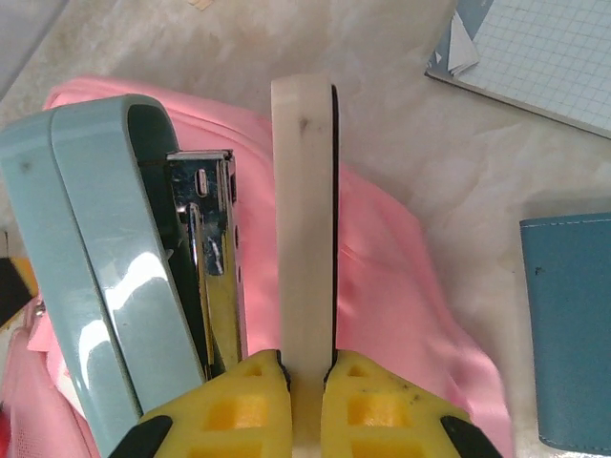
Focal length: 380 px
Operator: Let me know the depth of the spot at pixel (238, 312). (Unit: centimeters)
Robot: 9.1 centimeters
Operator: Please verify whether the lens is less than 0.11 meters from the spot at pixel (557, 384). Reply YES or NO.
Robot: NO
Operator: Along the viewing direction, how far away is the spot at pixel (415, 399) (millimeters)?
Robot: 68 millimeters
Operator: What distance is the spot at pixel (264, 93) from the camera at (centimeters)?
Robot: 27.9 centimeters
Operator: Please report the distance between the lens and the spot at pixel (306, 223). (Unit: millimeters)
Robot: 72 millimeters
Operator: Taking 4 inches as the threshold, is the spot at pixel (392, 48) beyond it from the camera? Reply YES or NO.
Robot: YES
